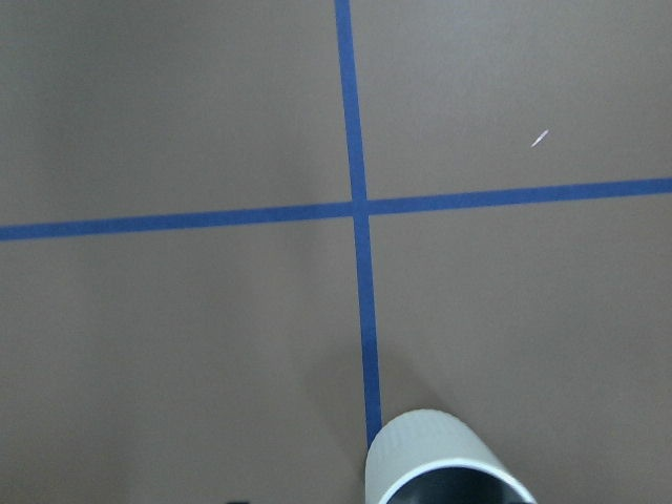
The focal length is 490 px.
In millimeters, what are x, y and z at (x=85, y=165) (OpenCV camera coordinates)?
(-168, -57, 323)

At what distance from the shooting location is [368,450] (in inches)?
12.16

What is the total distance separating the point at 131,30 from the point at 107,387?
9.37 inches

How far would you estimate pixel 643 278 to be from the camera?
308mm

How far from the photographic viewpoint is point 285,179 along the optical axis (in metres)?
0.32

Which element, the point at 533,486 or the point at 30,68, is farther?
the point at 30,68

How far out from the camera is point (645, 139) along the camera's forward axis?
1.023 ft

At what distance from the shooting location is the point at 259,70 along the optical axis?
322 millimetres

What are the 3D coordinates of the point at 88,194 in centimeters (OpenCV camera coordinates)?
(-16.5, -3.7, 32.2)

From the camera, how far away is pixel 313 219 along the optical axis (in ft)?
1.04

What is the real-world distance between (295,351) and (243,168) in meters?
0.12

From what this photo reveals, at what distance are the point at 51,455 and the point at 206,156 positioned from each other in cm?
22.0

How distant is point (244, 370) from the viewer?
0.31m

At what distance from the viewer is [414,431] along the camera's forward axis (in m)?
0.27

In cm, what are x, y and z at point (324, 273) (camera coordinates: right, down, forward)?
(-0.8, 1.5, 31.5)

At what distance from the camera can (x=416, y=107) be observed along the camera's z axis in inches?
12.51

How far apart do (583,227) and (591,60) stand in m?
0.11

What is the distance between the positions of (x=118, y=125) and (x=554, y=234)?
11.62 inches

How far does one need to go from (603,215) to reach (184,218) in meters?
0.27
